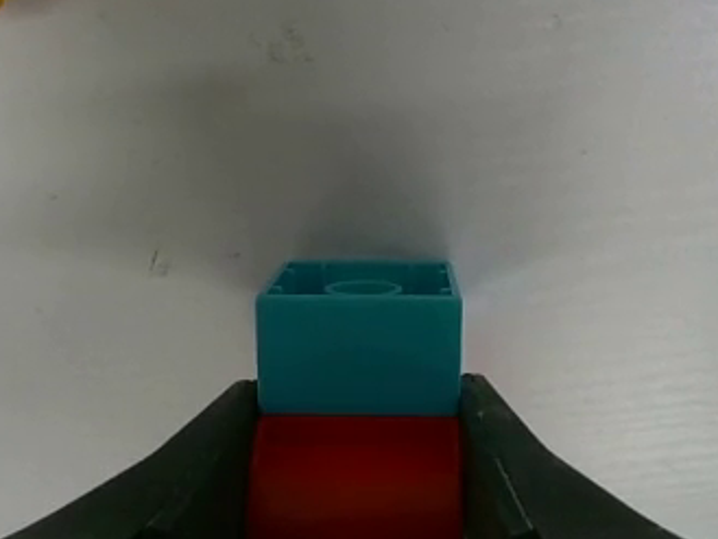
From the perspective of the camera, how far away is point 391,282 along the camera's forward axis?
0.514 ft

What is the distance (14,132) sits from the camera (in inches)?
6.03

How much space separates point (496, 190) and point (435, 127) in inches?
0.65

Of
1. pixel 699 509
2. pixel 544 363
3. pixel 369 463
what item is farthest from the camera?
pixel 699 509

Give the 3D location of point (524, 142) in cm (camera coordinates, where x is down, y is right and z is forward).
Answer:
(-2.2, 2.8, 14.6)

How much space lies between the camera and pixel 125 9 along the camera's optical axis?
138 mm

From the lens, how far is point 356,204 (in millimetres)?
156

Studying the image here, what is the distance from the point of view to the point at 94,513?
0.289ft

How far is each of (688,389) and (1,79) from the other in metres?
0.144

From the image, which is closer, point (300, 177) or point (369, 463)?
point (369, 463)

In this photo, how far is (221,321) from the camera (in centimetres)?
17.6

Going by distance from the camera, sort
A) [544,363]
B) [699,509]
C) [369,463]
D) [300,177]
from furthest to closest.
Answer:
[699,509] > [544,363] > [300,177] > [369,463]

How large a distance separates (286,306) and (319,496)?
28mm

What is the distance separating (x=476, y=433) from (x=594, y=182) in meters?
0.058

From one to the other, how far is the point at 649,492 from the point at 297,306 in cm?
11.1

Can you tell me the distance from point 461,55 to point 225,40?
0.038 metres

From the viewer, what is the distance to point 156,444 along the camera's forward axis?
7.84 inches

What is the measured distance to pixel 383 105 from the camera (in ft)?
0.475

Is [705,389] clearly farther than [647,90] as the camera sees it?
Yes

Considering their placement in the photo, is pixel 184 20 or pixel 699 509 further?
pixel 699 509

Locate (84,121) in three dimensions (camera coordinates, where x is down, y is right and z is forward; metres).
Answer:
(-0.026, -0.047, 0.151)

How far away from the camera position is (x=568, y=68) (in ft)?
0.453

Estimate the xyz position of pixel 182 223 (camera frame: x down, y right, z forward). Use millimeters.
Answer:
(-8, -33, 162)
